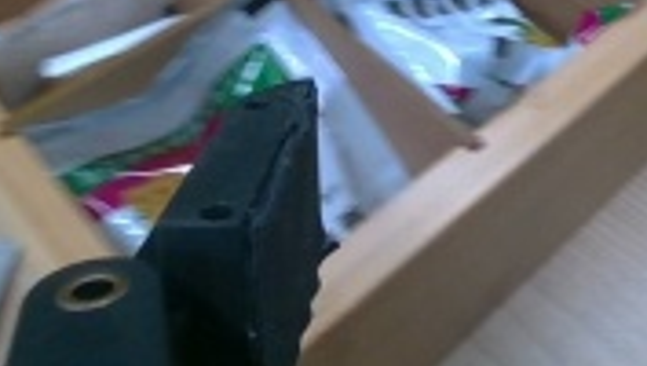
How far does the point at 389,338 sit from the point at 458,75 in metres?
0.06

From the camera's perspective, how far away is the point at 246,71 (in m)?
0.19

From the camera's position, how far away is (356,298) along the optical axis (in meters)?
0.15

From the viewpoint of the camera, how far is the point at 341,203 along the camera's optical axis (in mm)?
182

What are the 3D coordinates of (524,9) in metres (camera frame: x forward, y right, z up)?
(0.227, 0.060, 0.051)

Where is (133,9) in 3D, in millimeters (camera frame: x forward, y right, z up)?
(247, -57, 53)

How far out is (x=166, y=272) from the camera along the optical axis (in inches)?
2.91

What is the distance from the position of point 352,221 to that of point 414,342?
0.03 meters

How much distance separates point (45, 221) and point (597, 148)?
0.416ft

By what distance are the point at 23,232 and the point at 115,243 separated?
1.7 cm

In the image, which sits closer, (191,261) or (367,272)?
(191,261)

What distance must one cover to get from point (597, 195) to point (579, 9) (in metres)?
0.05

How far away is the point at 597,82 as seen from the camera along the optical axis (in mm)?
171

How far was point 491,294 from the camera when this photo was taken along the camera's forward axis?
0.21 m

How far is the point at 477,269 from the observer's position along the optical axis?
0.616 ft

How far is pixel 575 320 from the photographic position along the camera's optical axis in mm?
220

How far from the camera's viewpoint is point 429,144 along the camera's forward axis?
0.576 ft

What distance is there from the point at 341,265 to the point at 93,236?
0.05 metres

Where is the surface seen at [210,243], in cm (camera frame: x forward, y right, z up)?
(7.2, -1.0, -0.5)
